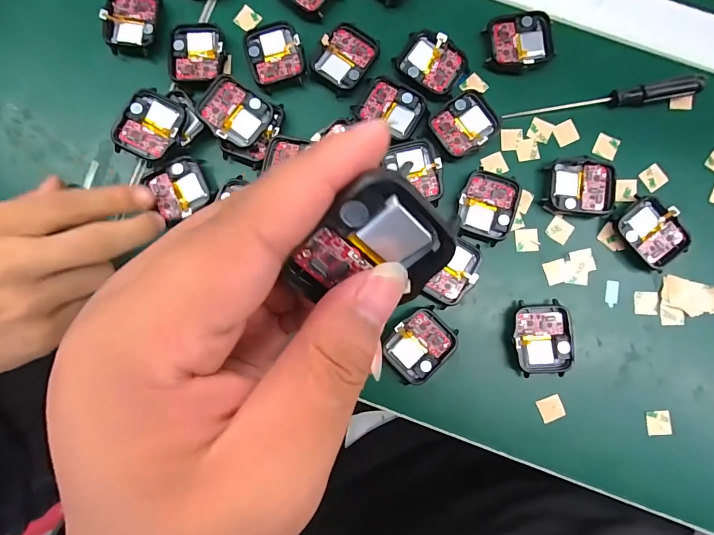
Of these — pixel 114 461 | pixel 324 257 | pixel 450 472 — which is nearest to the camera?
pixel 114 461

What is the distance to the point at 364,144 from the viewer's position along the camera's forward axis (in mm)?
97

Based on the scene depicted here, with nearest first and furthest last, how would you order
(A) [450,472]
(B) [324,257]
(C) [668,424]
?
1. (B) [324,257]
2. (C) [668,424]
3. (A) [450,472]

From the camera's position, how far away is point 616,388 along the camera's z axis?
25.2cm

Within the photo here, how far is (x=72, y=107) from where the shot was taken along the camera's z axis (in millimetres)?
272

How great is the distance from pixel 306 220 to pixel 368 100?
0.202m

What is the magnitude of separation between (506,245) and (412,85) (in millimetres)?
127

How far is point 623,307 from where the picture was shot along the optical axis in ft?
0.841

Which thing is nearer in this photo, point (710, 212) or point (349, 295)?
point (349, 295)

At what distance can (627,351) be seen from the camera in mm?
254

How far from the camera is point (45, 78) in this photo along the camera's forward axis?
27.5 centimetres

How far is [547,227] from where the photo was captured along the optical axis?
0.855 feet

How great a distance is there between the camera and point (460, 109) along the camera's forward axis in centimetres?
25.9

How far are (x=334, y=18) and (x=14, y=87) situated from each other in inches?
9.28

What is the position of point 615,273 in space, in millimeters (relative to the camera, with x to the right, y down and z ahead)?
(175, 4, 257)

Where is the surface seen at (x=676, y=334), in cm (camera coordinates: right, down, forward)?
(21.3, 4.4, 25.3)

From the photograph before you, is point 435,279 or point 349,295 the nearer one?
point 349,295

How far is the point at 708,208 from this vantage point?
26.0 cm

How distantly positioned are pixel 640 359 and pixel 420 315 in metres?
0.149

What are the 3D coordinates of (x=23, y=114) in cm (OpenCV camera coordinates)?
(-23.9, -11.0, 27.2)

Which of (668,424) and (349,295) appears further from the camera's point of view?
(668,424)

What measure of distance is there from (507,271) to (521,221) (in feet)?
0.118

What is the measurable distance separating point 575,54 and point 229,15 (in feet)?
0.806
